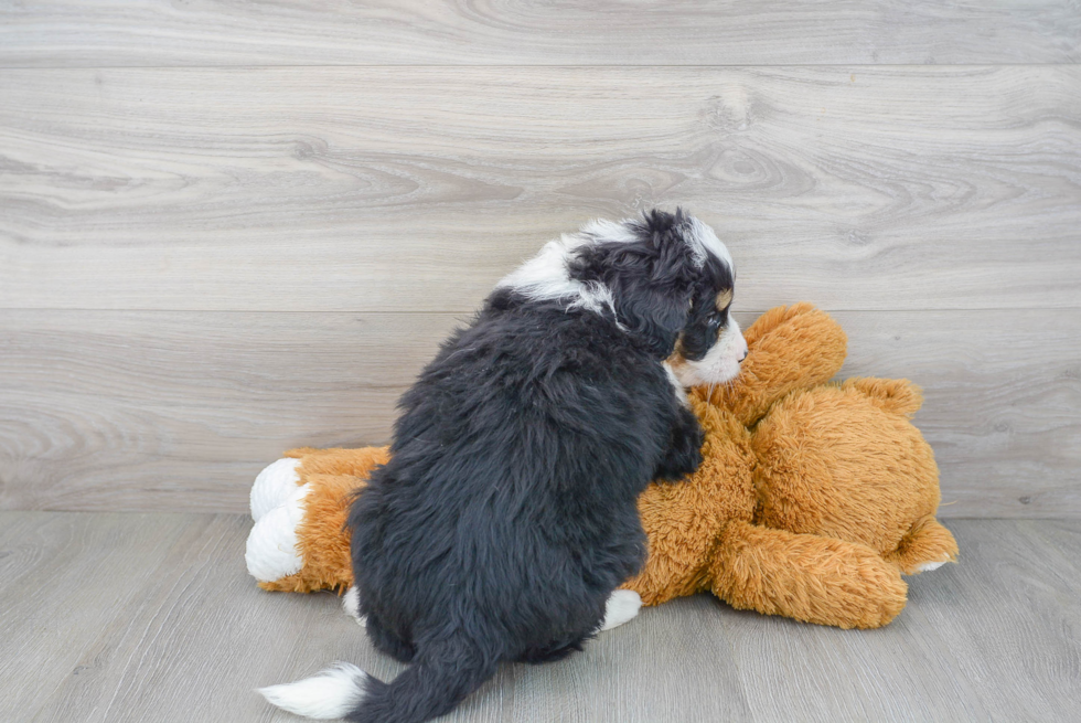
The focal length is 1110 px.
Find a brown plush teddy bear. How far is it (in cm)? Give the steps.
Position in the image: (726, 524)
Edges: (252, 530), (935, 475)
Apparent size = sqrt((935 - 252)^2 + (530 - 475)^2) = 685 px
True size ≈ 48.0 cm
Depth = focal length * true size / apparent size = 1110 * 48.0 / 685 = 77.8 cm
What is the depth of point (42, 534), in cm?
88.7
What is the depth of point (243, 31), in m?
0.824
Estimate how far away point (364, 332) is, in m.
0.872
